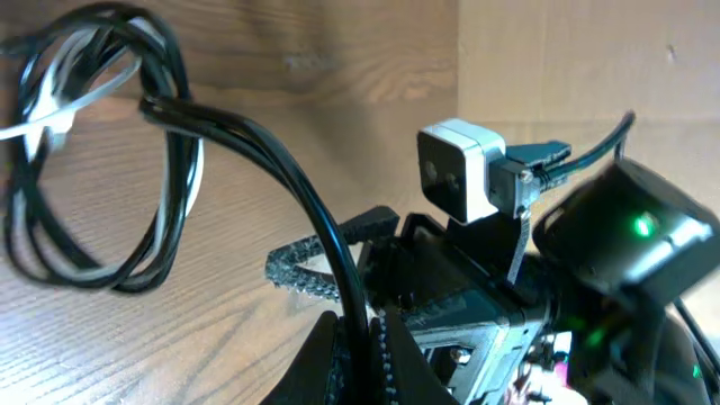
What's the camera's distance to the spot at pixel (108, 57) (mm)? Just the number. 209
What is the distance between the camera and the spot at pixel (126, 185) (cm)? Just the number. 24.3
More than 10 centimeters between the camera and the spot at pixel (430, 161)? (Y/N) Y
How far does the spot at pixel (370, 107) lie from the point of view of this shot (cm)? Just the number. 50.3
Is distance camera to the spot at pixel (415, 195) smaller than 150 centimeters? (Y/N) Y
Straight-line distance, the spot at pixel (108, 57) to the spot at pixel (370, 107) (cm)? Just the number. 33.7
